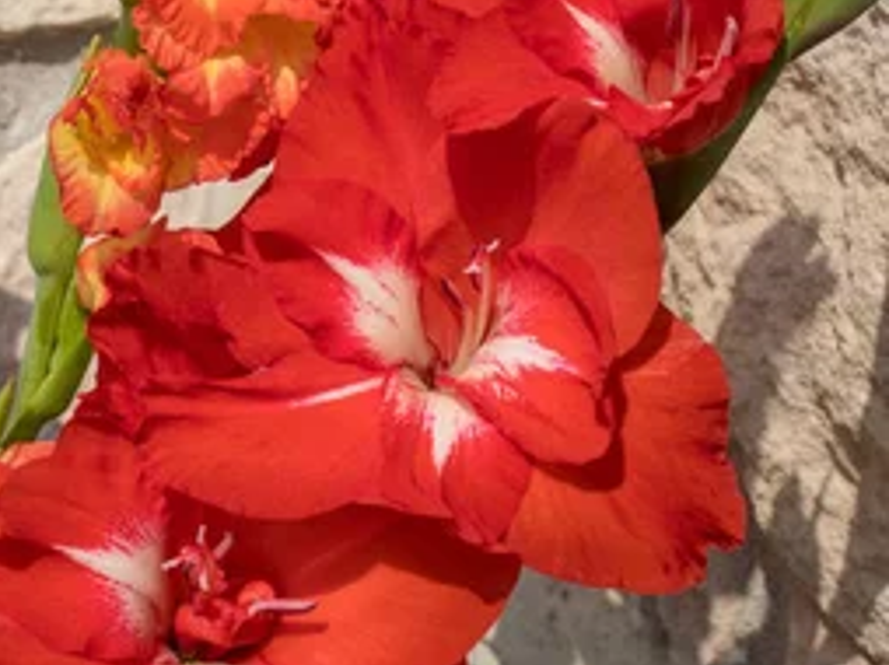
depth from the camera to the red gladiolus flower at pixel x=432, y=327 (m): 0.63
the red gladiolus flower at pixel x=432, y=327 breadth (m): 0.12
